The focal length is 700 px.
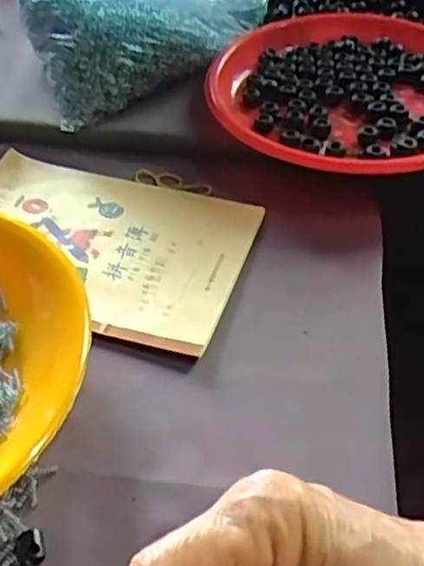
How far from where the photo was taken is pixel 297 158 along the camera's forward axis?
1.596 ft

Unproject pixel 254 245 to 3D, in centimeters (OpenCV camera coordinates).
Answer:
(2.9, -2.6, 48.2)

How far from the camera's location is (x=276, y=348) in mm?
424

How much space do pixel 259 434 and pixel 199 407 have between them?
37mm

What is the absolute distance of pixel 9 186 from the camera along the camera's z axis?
52.7 cm

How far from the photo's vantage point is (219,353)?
0.420m

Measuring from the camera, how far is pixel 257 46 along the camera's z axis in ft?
2.006

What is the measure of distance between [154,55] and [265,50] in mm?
109

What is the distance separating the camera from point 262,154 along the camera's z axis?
1.646ft

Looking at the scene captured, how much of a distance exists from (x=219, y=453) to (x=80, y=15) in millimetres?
373

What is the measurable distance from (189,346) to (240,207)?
5.35 inches

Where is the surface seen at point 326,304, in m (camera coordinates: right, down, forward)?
(0.072, 0.013, 0.446)

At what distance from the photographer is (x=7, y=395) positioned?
37.8 centimetres

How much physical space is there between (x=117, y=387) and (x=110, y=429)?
0.029m

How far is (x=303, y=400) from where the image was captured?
0.401 meters

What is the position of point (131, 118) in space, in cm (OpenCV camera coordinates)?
(-6.6, -13.5, 56.7)

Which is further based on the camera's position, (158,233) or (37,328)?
(158,233)

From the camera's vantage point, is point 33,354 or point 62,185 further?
point 62,185

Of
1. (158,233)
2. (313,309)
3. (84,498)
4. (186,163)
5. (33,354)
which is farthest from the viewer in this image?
(186,163)

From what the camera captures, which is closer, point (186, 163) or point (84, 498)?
point (84, 498)

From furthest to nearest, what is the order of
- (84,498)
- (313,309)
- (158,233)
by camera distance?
(158,233) > (313,309) > (84,498)

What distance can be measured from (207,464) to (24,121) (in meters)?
0.343

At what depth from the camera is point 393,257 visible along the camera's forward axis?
654 mm
